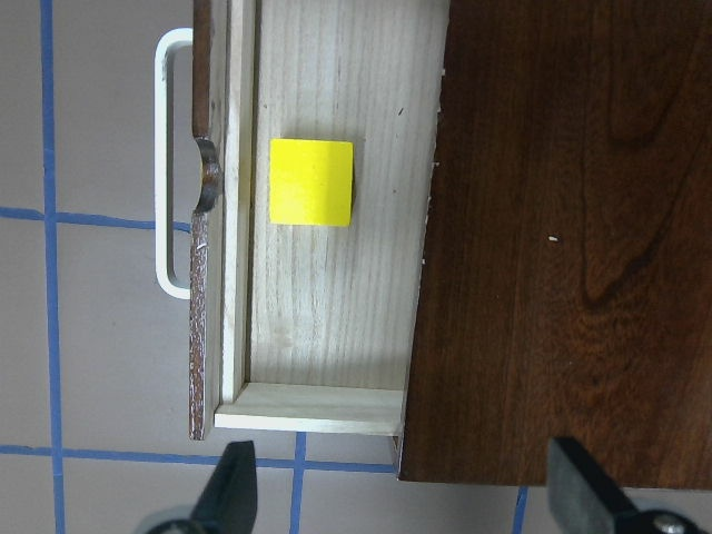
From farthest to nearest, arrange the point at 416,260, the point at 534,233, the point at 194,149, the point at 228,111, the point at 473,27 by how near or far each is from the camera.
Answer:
1. the point at 194,149
2. the point at 416,260
3. the point at 228,111
4. the point at 534,233
5. the point at 473,27

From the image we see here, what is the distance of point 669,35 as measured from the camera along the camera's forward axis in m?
0.265

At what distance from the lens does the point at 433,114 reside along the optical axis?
349mm

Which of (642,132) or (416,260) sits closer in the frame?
(642,132)

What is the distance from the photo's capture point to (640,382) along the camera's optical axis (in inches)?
11.90

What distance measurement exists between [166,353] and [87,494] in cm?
17.7

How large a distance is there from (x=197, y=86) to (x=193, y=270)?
0.102 metres

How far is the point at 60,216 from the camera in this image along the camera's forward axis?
0.473m

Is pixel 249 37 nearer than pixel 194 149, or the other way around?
pixel 249 37

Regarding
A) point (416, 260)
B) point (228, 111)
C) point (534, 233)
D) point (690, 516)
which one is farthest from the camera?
point (690, 516)

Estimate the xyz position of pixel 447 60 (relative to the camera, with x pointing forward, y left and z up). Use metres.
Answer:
(0.260, -0.045, 0.105)

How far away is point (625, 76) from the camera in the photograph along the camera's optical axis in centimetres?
26.8

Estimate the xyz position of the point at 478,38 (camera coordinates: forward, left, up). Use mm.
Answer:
(259, -60, 116)

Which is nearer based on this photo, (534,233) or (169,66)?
(534,233)

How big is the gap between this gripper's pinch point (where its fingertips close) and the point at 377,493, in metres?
0.423

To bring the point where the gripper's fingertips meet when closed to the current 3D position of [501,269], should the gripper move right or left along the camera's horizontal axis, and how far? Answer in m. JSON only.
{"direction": "right", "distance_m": 0.066}

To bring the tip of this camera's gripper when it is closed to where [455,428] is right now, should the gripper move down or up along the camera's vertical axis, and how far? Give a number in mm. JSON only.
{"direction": "down", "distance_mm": 36}

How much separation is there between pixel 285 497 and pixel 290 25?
44.9cm

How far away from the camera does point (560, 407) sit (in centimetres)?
30.2

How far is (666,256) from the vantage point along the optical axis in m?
0.288

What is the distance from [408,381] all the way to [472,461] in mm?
65

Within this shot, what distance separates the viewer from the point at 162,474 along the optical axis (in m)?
0.528

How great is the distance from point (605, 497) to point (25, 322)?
1.736 feet

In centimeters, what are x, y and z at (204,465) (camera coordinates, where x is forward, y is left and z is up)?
(52.8, 15.9, -20.1)

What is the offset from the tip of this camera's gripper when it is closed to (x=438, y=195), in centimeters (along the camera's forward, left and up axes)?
(11.3, -3.0, 9.7)

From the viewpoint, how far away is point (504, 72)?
0.865 ft

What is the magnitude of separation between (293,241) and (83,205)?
0.236m
